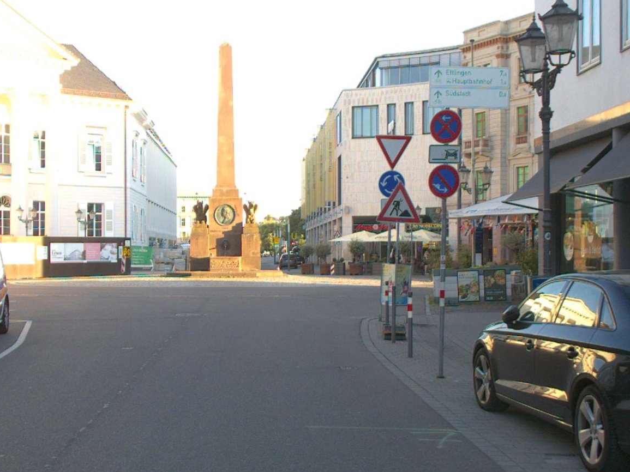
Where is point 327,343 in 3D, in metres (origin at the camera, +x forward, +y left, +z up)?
(15.15, -0.21, -1.76)

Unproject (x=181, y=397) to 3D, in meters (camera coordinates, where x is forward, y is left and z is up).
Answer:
(9.46, 1.45, -1.66)

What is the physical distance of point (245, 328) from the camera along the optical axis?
1741cm

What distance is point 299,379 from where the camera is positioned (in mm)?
10828

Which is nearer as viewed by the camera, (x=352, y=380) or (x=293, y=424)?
(x=293, y=424)

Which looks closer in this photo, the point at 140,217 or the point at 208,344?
the point at 208,344

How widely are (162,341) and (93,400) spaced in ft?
19.4

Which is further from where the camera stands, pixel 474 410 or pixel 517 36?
pixel 517 36

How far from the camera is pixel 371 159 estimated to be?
235 ft

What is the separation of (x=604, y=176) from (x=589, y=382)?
34.2 feet

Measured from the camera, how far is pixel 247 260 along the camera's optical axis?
44.8m

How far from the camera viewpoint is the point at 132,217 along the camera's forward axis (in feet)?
237

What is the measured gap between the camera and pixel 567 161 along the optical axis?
20605mm

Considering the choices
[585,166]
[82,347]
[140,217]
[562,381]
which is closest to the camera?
[562,381]

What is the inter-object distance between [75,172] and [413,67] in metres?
28.8

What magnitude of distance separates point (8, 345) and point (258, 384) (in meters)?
6.35

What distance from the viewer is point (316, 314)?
2151 cm

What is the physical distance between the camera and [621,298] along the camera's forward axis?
6581 mm

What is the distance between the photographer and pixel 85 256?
191 feet

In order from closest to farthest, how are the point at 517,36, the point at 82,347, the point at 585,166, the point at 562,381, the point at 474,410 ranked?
the point at 562,381
the point at 474,410
the point at 517,36
the point at 82,347
the point at 585,166

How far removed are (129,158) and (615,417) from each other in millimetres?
67569

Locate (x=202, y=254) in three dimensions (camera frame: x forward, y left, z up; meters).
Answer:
(44.63, 5.76, -0.91)

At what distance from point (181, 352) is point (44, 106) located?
53.4 meters
